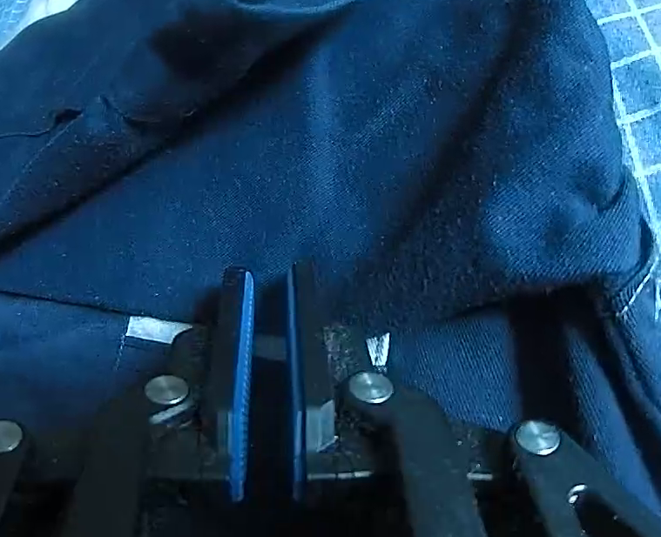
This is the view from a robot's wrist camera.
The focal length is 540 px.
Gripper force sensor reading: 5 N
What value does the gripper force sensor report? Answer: The gripper force sensor reports a value of 5 N.
The navy garment at pixel (360, 92) — depth? Use a full sentence. Answer: The estimated depth of the navy garment at pixel (360, 92) from the camera is 13.9 cm.
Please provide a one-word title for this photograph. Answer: Fabric
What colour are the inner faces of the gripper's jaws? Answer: The inner faces of the gripper's jaws are blue.
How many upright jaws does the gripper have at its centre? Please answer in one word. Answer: Two
